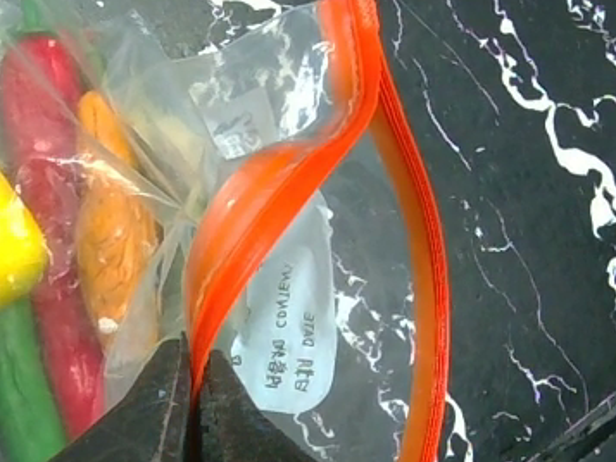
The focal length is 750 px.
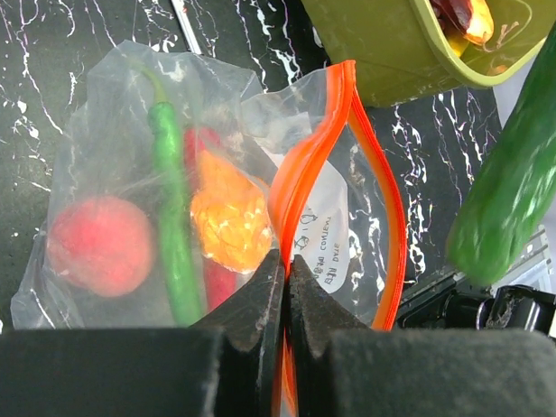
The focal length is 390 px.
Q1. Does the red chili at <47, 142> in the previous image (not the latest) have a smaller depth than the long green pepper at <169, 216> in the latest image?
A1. Yes

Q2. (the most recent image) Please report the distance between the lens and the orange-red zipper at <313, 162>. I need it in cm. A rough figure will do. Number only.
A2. 14

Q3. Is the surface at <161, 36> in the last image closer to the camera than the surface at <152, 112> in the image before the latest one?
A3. No

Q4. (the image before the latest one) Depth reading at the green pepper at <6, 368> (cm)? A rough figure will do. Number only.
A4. 23

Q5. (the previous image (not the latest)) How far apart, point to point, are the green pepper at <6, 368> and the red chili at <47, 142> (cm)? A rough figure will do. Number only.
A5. 8

